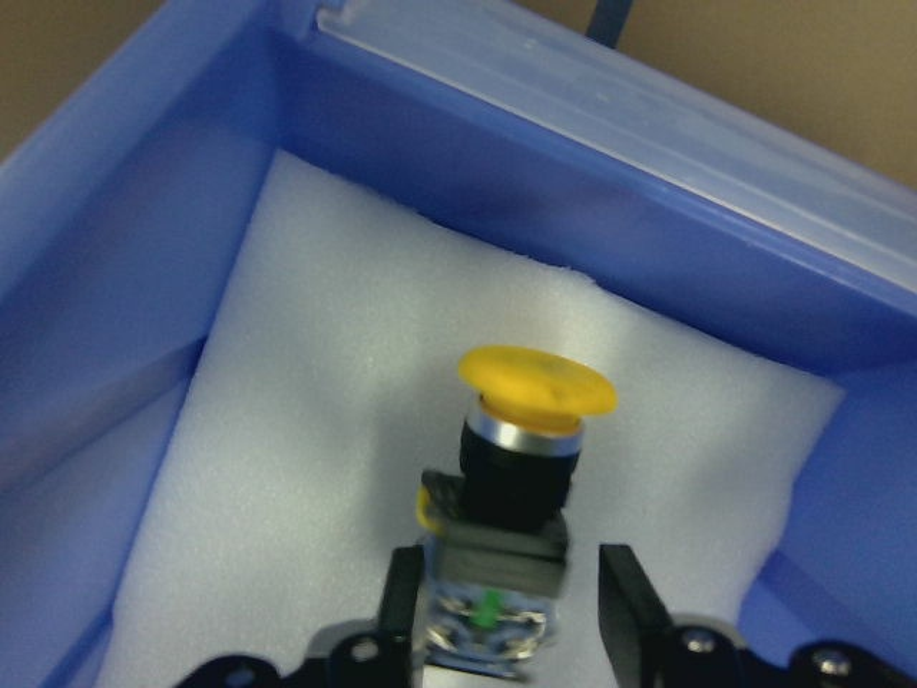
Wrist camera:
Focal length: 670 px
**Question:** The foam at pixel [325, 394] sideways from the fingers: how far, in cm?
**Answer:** Maybe 4.9 centimeters left.

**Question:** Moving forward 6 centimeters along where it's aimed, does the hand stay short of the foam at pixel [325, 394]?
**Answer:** No

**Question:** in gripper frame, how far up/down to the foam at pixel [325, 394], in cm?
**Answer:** It's 4.1 centimeters up in the gripper's frame.

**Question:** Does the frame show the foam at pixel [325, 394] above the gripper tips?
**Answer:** Yes.

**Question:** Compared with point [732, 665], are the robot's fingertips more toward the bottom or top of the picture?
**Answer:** The robot's fingertips are closer to the top edge than point [732, 665].

